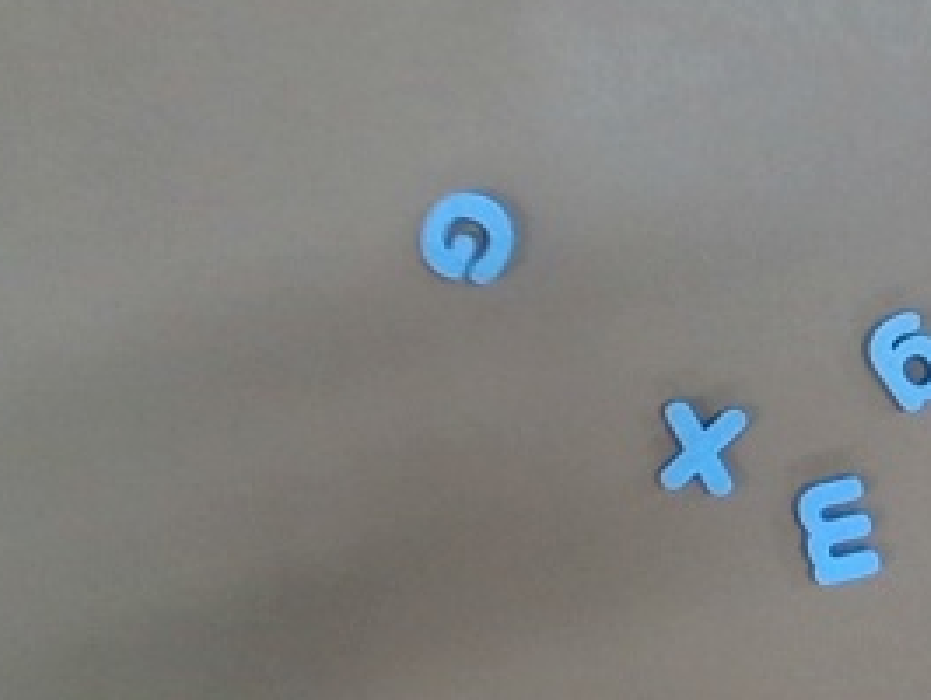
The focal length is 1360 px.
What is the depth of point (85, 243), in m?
0.49
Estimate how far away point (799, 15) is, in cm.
49.2
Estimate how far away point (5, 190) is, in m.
0.49
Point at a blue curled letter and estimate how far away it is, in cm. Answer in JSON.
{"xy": [467, 239], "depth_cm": 48.7}
